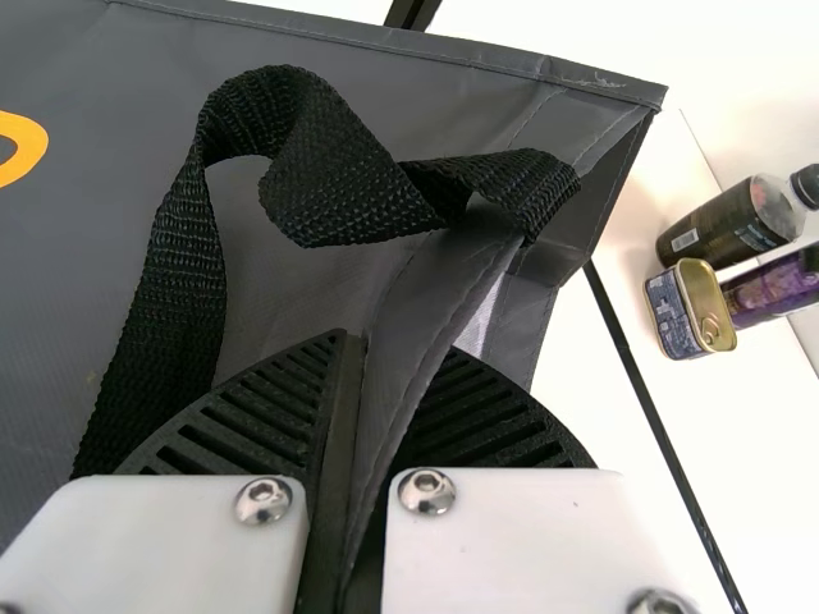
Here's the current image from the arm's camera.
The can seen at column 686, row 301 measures 7.1 centimeters across.
